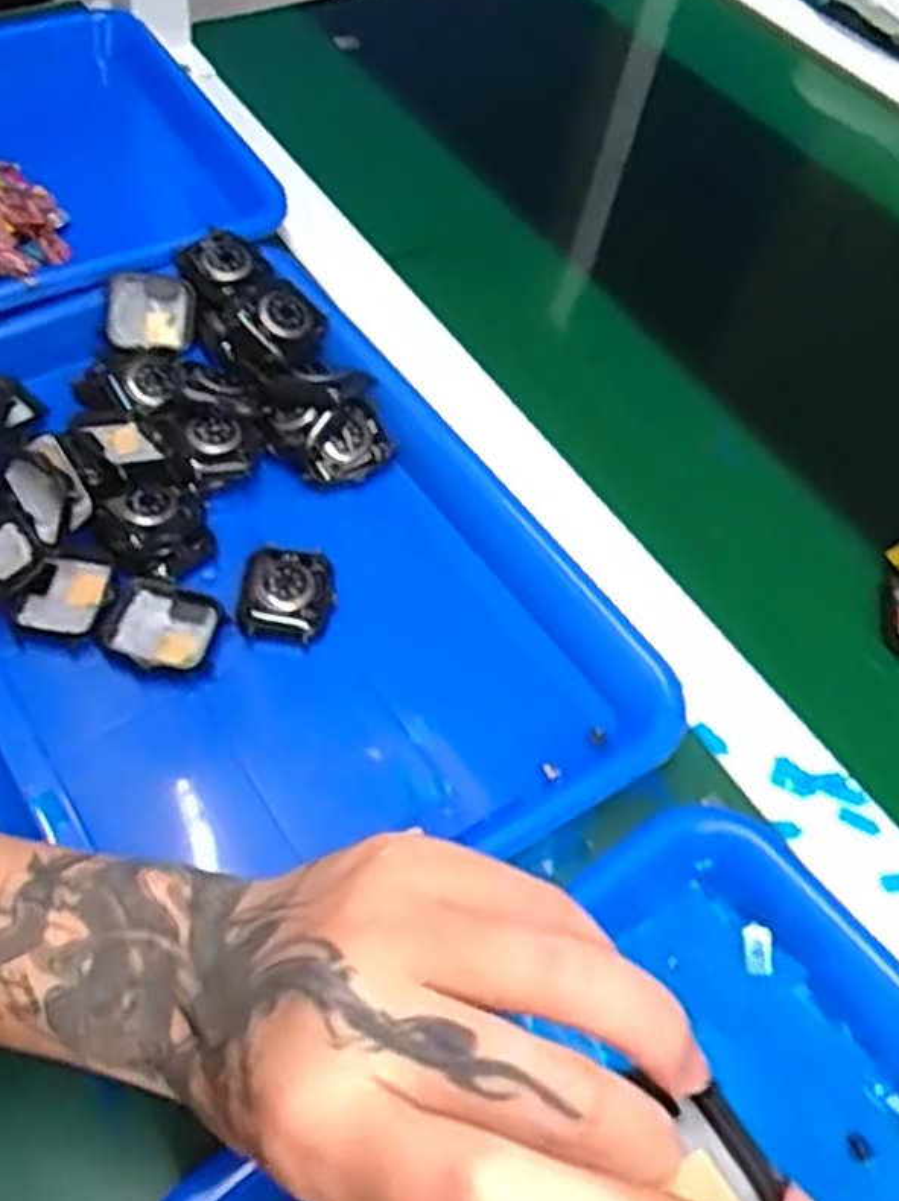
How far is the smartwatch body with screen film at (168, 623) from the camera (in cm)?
44.3
